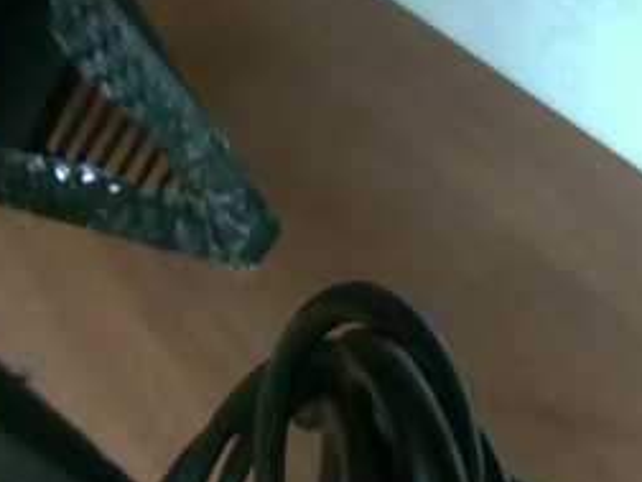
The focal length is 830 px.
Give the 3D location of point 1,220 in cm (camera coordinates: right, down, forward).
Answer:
(-23.2, -1.4, 65.4)

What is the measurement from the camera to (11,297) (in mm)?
597

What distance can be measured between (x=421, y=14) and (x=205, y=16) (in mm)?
227

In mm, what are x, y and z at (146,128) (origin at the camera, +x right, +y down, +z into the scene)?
(-38, -25, 195)

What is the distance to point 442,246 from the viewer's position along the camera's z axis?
2.096ft

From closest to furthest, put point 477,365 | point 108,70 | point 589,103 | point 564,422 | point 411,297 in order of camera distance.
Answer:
point 108,70 → point 564,422 → point 477,365 → point 411,297 → point 589,103

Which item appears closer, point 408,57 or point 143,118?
point 143,118

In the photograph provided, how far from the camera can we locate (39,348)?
565mm

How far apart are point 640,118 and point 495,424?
1.090ft

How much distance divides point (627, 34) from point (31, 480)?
0.672m

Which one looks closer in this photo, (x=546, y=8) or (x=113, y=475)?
(x=113, y=475)

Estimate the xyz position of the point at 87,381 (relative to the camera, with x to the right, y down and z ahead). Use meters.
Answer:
(-0.144, 0.089, 0.546)

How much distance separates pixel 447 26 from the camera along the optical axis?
87.1cm

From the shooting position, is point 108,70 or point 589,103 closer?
point 108,70

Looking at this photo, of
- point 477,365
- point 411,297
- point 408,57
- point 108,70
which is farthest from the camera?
point 408,57

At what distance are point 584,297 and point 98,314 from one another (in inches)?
13.63

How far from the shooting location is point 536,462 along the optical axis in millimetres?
496

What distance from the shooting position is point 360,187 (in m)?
0.690

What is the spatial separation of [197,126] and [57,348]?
0.410m

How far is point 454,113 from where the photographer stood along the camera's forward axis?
30.37 inches

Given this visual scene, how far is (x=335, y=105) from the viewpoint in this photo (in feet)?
2.549

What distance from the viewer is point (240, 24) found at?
0.881 metres

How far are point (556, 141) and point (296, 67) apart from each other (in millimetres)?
261
